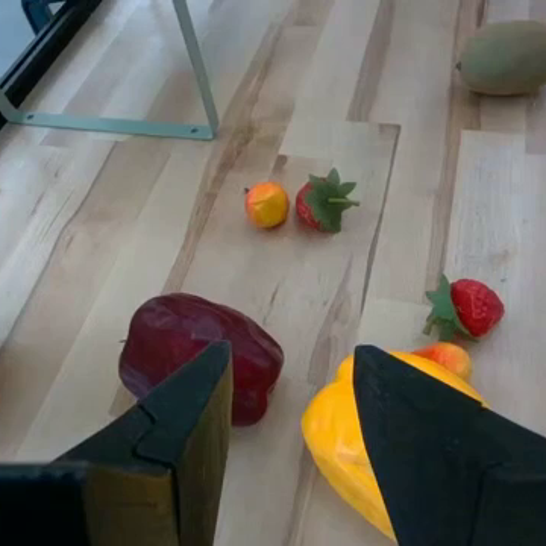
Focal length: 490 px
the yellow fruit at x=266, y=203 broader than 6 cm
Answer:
no
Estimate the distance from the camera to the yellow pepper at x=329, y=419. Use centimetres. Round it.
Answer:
21
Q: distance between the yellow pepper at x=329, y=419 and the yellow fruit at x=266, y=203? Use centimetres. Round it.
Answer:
16
